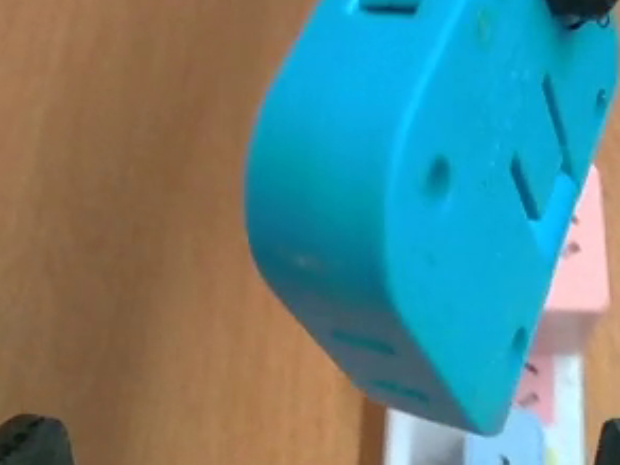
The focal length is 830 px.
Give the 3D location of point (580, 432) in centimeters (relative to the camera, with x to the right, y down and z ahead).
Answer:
(10.7, 7.8, 33.2)

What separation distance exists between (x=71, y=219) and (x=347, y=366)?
369mm

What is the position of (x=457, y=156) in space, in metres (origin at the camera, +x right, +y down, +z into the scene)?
(0.015, -0.008, 0.081)

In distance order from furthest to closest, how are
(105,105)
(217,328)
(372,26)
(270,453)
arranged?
(105,105) > (217,328) > (270,453) > (372,26)

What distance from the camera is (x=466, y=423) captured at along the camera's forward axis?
0.097m

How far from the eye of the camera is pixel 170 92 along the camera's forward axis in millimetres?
463

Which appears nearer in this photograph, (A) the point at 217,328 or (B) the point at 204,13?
(A) the point at 217,328

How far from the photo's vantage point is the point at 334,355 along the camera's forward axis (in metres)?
0.096

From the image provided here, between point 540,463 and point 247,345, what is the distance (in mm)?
156

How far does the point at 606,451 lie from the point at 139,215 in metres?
0.365

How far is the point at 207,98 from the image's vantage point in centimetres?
45.7

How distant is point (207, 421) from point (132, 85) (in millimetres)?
195

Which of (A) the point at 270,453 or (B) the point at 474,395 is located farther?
(A) the point at 270,453

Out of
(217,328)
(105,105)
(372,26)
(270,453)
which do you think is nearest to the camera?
(372,26)

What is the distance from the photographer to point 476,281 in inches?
3.51

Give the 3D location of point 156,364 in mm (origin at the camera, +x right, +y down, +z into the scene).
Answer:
(-73, 62, 403)

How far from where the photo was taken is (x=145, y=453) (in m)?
0.386

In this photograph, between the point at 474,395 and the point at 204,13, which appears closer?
the point at 474,395

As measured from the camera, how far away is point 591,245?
0.297 metres

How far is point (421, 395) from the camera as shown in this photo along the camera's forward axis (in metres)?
0.095

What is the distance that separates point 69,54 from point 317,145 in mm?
444

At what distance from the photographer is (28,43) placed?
0.495m

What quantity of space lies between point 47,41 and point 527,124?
1.481 feet
